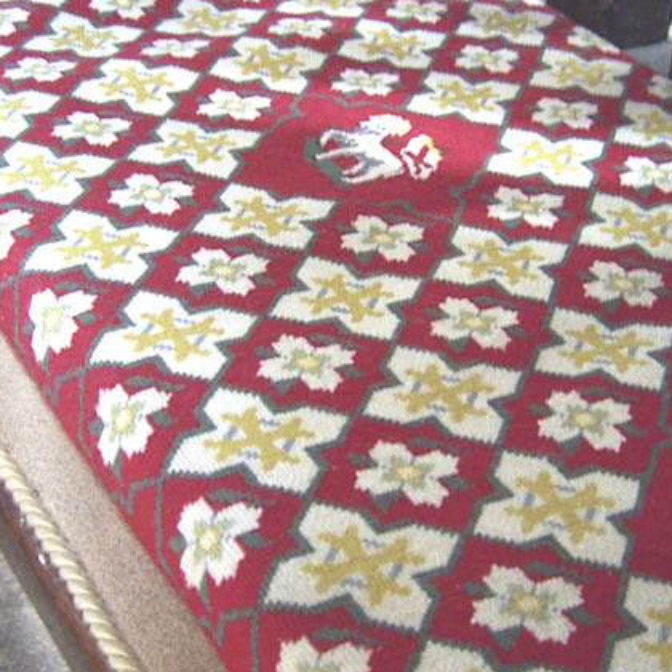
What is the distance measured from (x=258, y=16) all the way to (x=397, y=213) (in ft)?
1.88

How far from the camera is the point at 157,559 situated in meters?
1.20

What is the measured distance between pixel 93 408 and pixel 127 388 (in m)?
0.04

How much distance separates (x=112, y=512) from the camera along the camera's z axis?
137cm

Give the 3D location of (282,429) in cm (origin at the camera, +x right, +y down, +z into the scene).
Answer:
(-5, 8, 122)

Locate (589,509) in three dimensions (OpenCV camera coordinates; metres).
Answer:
(0.21, 0.14, 1.14)

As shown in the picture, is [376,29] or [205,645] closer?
[205,645]

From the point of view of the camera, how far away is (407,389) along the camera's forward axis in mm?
1269

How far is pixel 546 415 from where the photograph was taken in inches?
48.8

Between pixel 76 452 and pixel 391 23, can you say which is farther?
pixel 391 23

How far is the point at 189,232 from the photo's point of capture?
58.6 inches

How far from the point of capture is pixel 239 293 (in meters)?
1.40

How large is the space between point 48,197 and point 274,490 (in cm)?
55

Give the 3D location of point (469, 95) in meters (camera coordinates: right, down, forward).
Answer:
(0.17, -0.31, 1.77)

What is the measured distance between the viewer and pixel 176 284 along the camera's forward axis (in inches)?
55.5

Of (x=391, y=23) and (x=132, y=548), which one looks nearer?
(x=132, y=548)

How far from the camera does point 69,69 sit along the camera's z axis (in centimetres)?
182

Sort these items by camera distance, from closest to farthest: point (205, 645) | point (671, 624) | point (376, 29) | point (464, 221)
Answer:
point (671, 624) → point (205, 645) → point (464, 221) → point (376, 29)

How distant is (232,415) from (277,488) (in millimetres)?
107

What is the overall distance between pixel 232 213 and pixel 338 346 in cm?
27

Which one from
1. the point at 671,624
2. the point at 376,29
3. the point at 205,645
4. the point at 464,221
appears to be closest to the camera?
the point at 671,624

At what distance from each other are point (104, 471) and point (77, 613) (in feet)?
0.58

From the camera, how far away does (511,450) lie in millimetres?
1204
